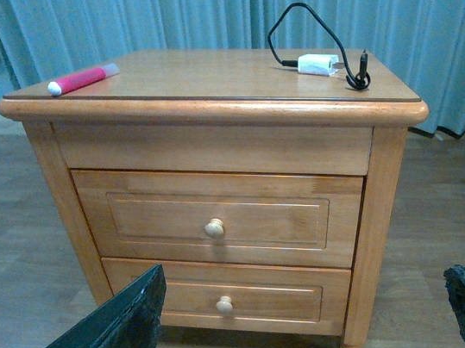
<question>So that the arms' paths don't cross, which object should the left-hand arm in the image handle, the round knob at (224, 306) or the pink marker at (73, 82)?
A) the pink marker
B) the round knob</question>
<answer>A</answer>
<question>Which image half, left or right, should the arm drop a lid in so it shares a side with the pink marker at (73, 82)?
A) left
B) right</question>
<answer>A</answer>
